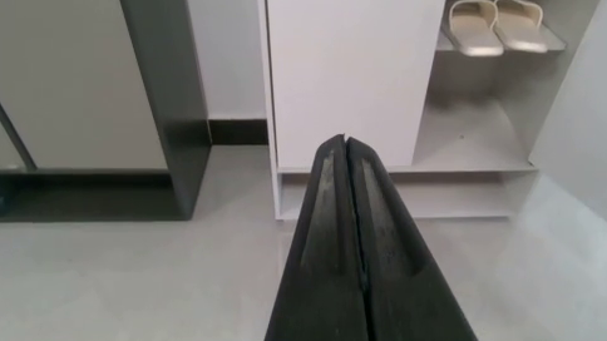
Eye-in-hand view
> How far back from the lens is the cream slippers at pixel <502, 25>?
Roughly 66.9cm.
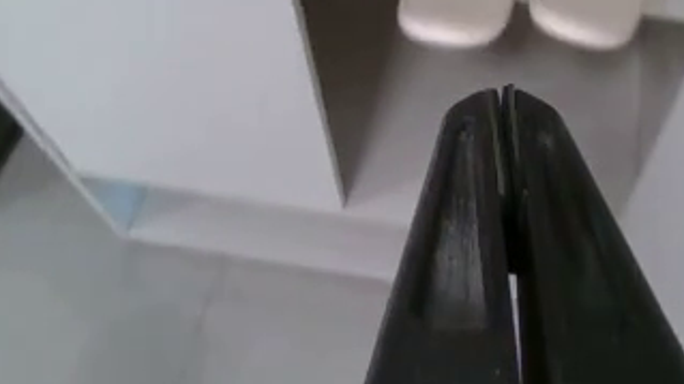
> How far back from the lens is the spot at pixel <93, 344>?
Roughly 81.0cm.
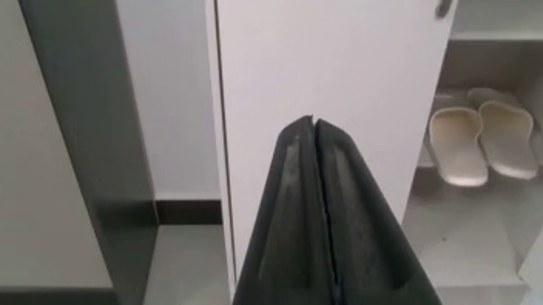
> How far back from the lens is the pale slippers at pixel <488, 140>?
Roughly 74.4cm.
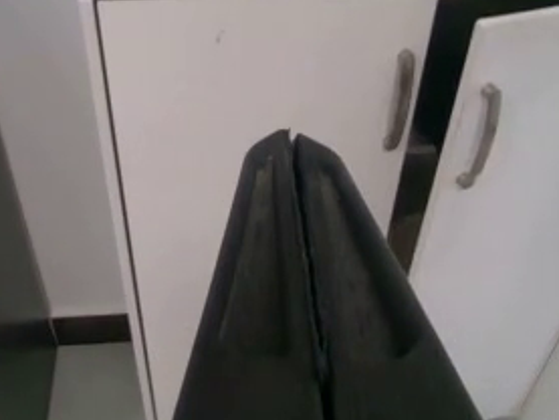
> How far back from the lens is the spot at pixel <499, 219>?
Roughly 64.6cm.
